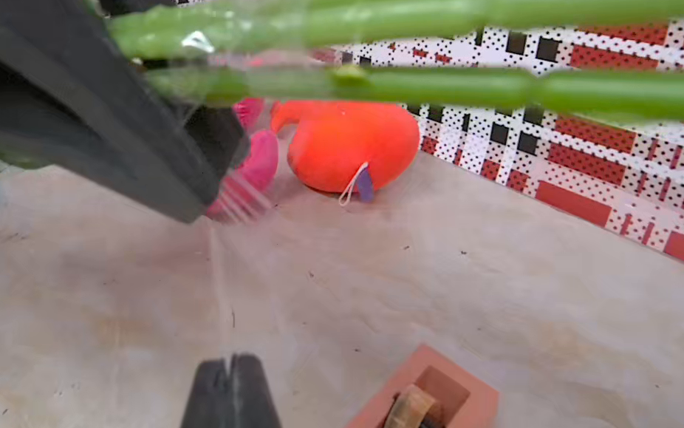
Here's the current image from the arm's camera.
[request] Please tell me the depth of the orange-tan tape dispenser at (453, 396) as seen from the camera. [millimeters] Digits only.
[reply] 302
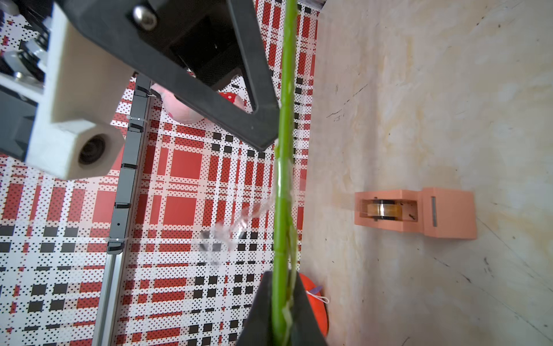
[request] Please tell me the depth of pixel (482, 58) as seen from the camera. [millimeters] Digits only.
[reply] 204
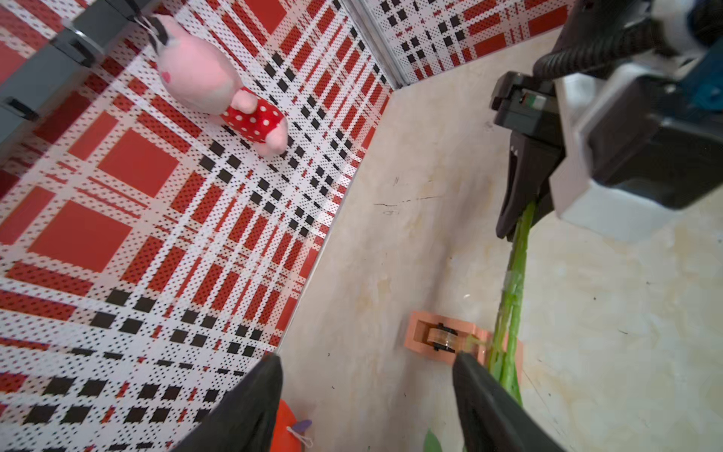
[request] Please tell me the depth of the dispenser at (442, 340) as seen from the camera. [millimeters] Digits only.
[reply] 273
